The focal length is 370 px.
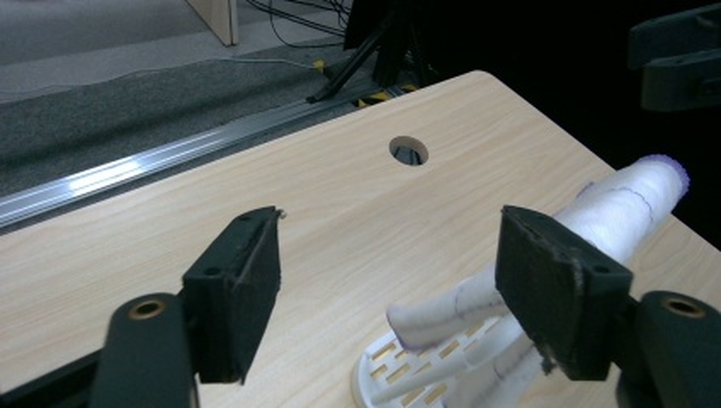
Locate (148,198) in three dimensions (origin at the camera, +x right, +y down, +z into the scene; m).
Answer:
(-0.191, -0.006, 0.332)

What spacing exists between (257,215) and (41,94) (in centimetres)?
148.6

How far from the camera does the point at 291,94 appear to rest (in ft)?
4.663

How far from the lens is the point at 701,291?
405 mm

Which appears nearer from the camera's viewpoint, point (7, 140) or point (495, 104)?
point (495, 104)

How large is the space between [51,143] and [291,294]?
45.49 inches

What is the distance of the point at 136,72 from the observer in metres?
1.305

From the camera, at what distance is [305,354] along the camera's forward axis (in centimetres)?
28.1

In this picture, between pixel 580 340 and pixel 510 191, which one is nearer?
pixel 580 340

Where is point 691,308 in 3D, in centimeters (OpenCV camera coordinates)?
(5.5, 1.7, 6.1)

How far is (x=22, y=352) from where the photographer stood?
0.244 metres

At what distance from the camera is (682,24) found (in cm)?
19.6

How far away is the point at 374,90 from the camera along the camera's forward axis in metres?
1.514

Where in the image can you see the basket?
(400, 374)

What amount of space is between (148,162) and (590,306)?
1.217 meters

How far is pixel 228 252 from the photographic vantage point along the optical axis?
7.2 centimetres

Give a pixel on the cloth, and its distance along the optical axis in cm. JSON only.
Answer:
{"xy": [624, 208], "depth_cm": 15.1}

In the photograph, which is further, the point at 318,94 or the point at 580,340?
the point at 318,94

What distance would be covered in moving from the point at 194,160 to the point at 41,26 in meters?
0.847
